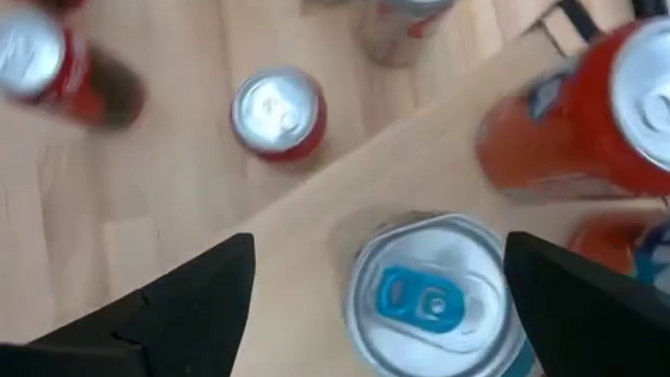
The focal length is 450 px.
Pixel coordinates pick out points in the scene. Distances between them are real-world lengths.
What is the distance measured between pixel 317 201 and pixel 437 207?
6.9 cm

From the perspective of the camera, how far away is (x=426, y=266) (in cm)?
12.9

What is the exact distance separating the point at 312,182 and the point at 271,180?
0.152 m

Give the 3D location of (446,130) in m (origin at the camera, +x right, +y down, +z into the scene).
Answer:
(0.066, -0.034, 0.263)

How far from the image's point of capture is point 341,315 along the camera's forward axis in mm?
257

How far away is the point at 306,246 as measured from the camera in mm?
259

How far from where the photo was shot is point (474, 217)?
0.260 meters

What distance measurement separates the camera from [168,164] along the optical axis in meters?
0.405

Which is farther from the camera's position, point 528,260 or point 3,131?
point 3,131

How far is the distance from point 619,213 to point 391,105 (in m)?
0.221

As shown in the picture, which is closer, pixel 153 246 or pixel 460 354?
pixel 460 354

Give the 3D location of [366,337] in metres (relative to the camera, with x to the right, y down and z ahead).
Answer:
(0.009, 0.042, 0.129)

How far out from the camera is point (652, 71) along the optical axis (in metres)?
0.143

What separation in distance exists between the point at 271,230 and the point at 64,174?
0.830 feet

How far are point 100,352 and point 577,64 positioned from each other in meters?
0.169

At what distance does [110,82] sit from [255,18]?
144mm

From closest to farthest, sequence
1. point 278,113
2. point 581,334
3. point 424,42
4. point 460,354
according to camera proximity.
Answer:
point 581,334, point 460,354, point 278,113, point 424,42

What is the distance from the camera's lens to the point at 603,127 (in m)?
0.146

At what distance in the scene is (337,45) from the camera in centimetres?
41.4

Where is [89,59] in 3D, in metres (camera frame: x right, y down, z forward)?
(-0.167, -0.088, 0.306)

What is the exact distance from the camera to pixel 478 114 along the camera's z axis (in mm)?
264

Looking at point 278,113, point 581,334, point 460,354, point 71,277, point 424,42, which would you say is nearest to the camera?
point 581,334
